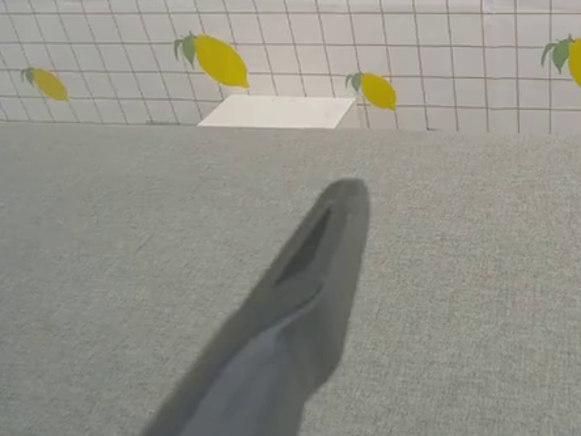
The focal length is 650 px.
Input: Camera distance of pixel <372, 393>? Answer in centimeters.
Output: 26.8 centimeters
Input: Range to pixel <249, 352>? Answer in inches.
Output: 3.2 inches
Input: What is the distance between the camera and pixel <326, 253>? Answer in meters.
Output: 0.097 meters
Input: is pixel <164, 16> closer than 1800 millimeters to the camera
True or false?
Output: true
